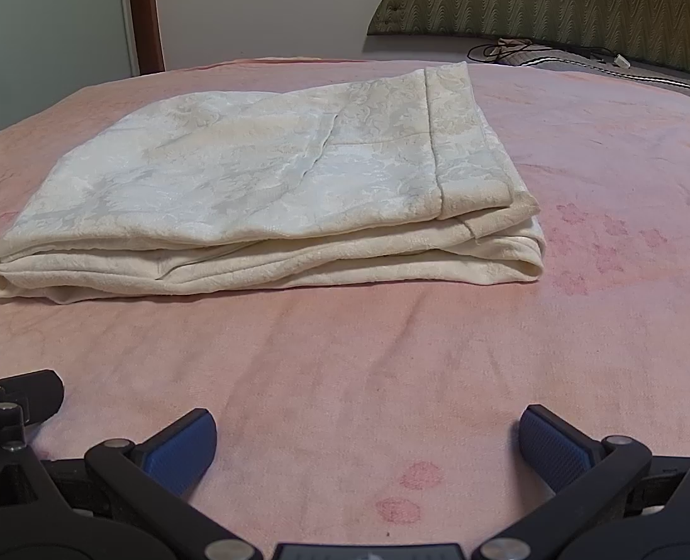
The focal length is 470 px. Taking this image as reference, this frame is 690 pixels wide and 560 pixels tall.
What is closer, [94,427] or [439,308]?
[94,427]

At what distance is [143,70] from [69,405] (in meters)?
1.661

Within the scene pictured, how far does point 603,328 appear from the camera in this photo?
17.6cm

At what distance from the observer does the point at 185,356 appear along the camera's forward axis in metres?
0.175

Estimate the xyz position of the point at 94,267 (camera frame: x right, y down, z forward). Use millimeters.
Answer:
(-116, -7, 198)

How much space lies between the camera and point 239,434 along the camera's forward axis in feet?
0.477

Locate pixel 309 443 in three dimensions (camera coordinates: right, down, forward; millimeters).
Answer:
(-12, 51, 142)

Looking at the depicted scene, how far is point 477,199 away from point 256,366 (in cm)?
11.7

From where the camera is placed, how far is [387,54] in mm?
1358

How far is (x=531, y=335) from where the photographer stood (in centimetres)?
17.6

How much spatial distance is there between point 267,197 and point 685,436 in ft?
0.673

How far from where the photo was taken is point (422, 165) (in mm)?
248

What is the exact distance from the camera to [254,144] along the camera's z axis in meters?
0.295

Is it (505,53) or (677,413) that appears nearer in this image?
(677,413)

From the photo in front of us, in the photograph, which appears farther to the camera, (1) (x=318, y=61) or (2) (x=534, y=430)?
(1) (x=318, y=61)

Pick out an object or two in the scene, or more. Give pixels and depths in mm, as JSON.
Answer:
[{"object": "pink bedspread", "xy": [657, 323], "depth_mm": 173}]

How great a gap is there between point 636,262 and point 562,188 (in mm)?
89

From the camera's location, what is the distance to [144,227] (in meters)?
0.196
